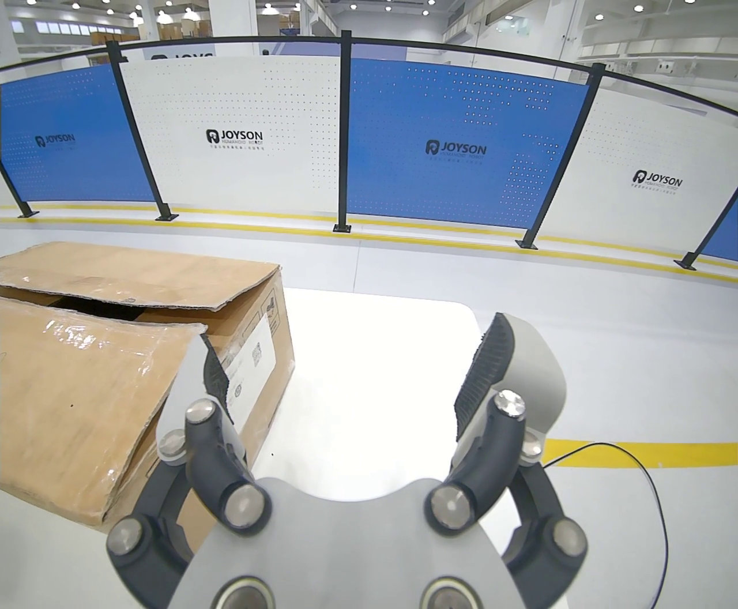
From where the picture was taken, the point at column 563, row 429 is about 98.9 centimetres away.
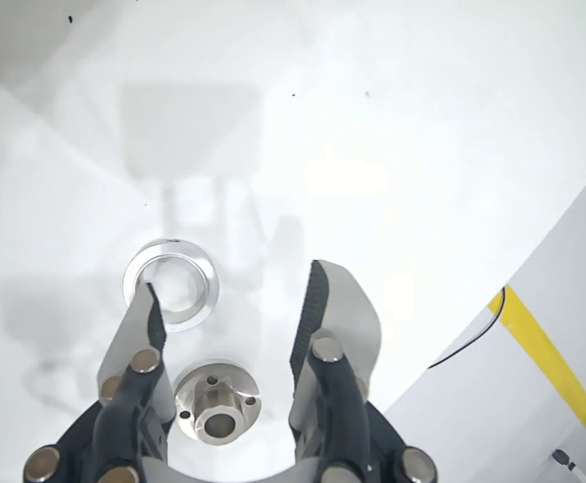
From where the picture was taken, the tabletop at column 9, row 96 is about 12.0 centimetres away.
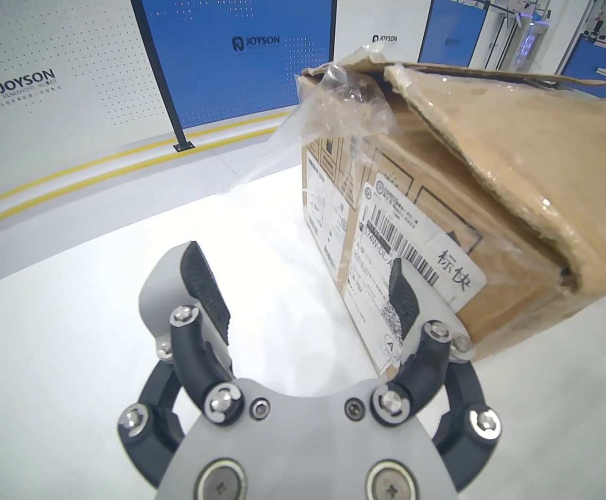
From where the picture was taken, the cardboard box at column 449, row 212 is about 8.1 centimetres away.
